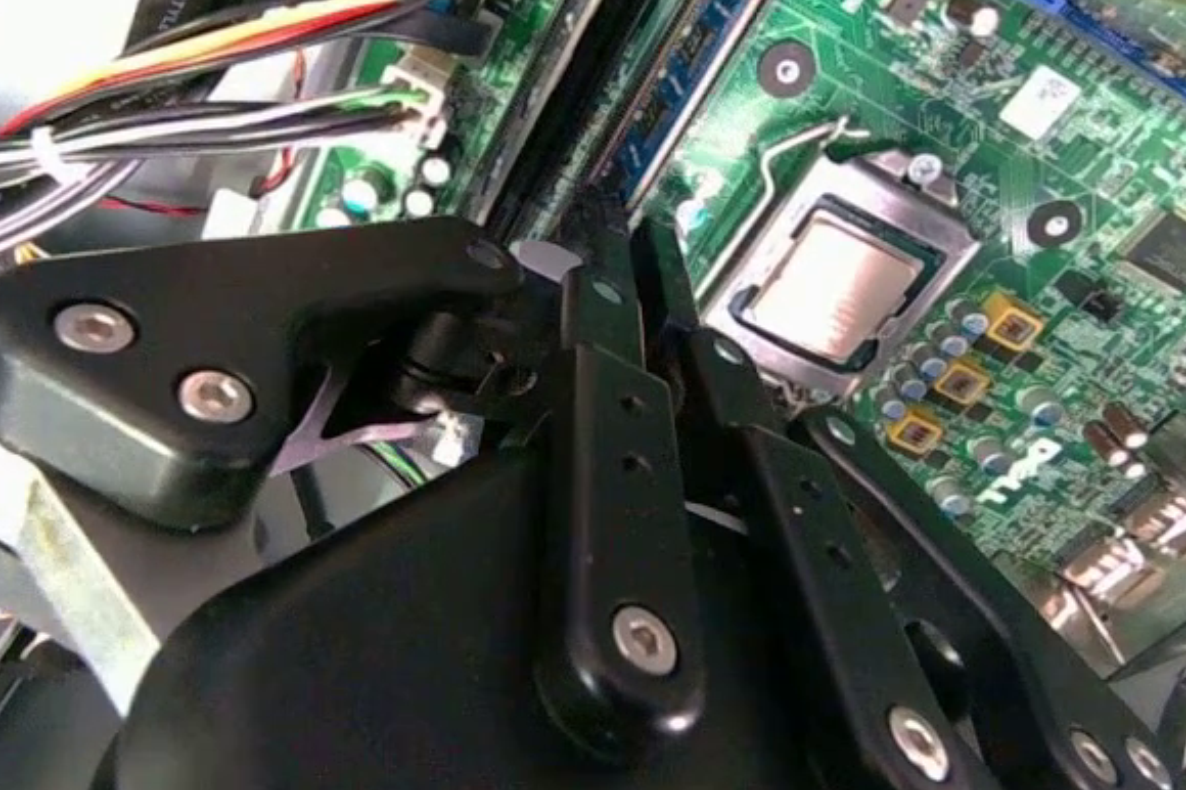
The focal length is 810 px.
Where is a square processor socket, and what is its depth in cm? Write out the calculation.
Pixel: (816, 308)
Edges: (798, 346), (872, 235)
Span in the image = √((872 - 798)² + (346 - 235)²) = 133 px
Real span ≈ 3.2 cm
Distance from the camera = focal length × real span / span in the image = 810 × 3.2 / 133 = 19.5 cm
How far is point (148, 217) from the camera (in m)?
0.21
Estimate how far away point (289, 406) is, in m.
0.08
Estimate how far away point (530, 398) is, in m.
0.11
